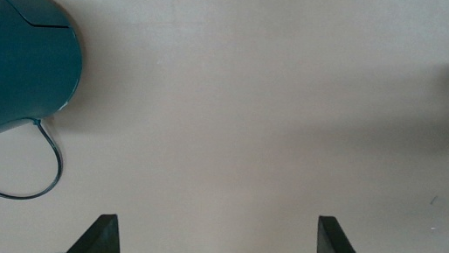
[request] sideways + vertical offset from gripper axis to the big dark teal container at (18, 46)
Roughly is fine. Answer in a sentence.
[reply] To line the gripper up with the big dark teal container at (18, 46) in its own frame, it should move 28 cm to the left and 12 cm up.
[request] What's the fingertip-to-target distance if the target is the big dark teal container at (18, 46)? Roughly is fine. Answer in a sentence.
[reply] From the end effector fingertips to the big dark teal container it is 43 cm.
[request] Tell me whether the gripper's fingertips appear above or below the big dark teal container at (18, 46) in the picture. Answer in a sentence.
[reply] The gripper's fingertips appear below the big dark teal container at (18, 46) in the picture.
